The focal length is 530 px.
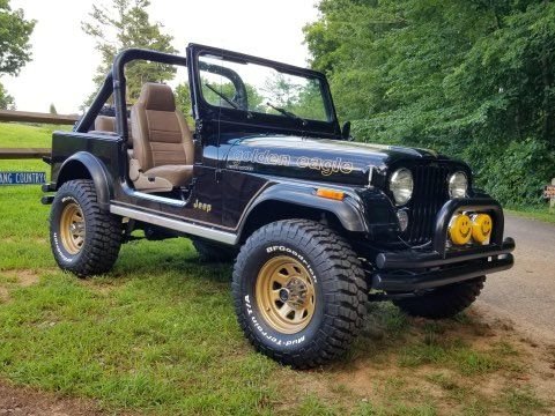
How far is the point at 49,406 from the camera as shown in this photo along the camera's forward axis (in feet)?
8.15

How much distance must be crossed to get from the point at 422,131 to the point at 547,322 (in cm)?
1095

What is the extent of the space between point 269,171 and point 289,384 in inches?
52.4

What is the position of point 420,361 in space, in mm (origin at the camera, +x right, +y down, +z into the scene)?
(854, 916, 3149)

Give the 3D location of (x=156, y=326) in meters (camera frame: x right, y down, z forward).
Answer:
(-0.78, 0.77, 3.46)

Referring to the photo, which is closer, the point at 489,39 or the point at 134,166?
the point at 134,166

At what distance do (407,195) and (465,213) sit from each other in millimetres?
368

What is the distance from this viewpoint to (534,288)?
4923 millimetres

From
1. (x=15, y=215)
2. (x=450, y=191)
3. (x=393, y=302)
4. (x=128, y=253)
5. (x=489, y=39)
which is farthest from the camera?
(x=489, y=39)

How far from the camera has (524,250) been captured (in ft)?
22.0

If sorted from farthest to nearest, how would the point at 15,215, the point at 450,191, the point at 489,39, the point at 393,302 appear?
1. the point at 489,39
2. the point at 15,215
3. the point at 393,302
4. the point at 450,191

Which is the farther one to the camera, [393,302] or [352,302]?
[393,302]

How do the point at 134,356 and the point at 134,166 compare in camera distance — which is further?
the point at 134,166

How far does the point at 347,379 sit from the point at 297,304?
51cm

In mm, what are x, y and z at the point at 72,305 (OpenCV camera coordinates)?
(-1431, 682, 3756)

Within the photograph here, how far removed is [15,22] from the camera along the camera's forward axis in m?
31.6

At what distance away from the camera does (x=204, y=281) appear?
4.62m

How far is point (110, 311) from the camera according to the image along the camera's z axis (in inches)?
146

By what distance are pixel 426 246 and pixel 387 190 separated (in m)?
0.44

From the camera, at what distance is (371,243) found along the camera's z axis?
310cm

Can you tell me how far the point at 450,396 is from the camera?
2.70 m

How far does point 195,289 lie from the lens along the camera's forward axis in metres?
4.35

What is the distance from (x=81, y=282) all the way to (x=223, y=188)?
64.8 inches
